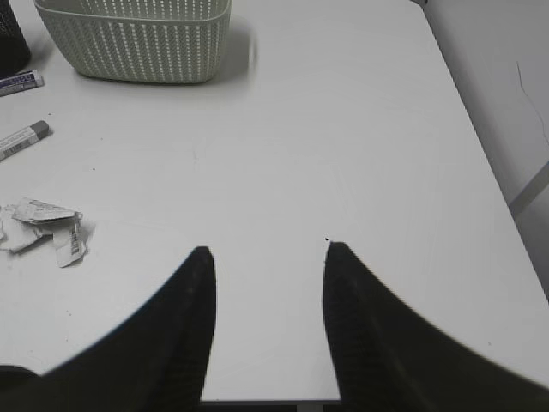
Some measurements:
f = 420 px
Q: depth from camera for the point at (186, 339)
A: 82 millimeters
Q: Find any basket. Give the pixel, then the depth in millimetres.
A: (136, 39), 448 millimeters
Q: I need to know which of the point at (299, 14) and the point at (362, 226) is farther from the camera.
A: The point at (299, 14)
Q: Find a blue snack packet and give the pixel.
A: No blue snack packet in view, so I can't say.
